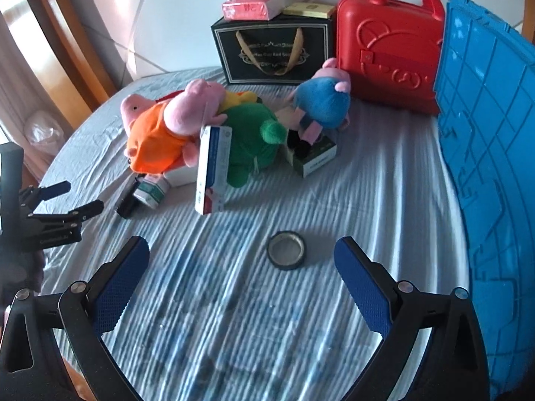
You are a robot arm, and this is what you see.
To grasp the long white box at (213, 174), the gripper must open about 5 cm.
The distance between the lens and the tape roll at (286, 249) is 31 cm.
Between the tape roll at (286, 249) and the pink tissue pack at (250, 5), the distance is 46 cm.
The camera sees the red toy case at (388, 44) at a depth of 31 cm.
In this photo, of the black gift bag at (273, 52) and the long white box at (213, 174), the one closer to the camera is the long white box.
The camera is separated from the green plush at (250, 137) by 34 cm.
